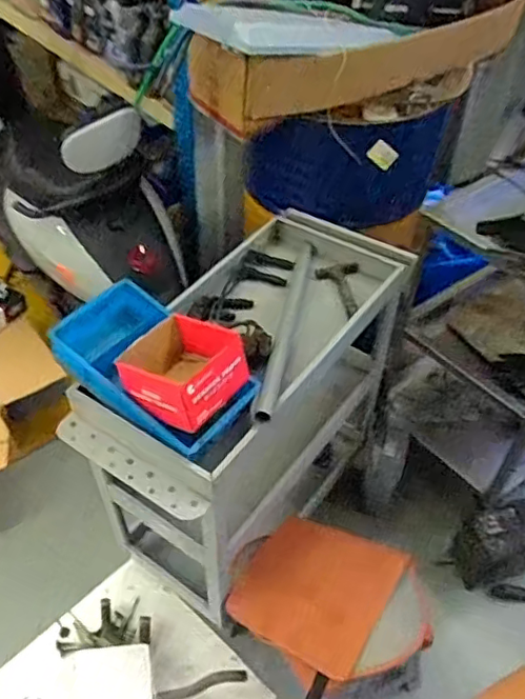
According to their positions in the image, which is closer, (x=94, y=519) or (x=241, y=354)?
(x=241, y=354)

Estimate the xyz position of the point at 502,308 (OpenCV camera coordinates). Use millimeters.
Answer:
(652, -107, 1746)

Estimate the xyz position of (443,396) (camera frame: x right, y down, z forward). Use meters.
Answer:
(0.558, 0.148, 1.949)

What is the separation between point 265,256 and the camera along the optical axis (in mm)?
1485

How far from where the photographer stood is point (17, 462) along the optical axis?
1.707m

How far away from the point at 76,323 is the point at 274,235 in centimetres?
57.8

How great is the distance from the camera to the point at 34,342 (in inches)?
78.91

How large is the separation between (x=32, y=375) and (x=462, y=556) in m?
1.349

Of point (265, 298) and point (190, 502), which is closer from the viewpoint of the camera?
point (190, 502)

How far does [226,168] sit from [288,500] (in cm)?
101.0

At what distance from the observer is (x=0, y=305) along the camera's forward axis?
1.980 metres

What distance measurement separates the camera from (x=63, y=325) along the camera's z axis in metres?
1.141

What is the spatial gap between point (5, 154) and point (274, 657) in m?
1.866

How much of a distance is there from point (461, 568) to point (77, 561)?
1078 millimetres

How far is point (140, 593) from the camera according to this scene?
1612mm

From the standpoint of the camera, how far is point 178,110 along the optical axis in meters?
1.773

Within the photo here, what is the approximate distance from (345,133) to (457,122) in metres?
0.292

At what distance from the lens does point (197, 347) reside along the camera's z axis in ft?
3.733

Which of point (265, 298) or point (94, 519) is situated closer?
point (265, 298)

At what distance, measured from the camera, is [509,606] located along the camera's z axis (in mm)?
1605

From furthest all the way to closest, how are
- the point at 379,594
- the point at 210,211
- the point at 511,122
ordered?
the point at 210,211 > the point at 511,122 > the point at 379,594

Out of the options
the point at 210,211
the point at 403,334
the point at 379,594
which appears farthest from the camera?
the point at 210,211

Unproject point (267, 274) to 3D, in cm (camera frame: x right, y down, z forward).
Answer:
(1.1, -17.2, 146.7)
